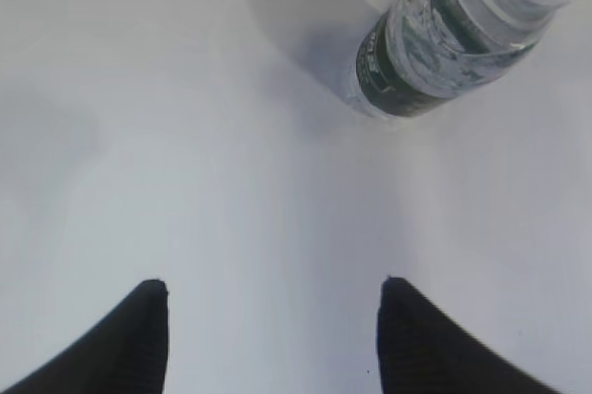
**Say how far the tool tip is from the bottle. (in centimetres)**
~13.7 cm

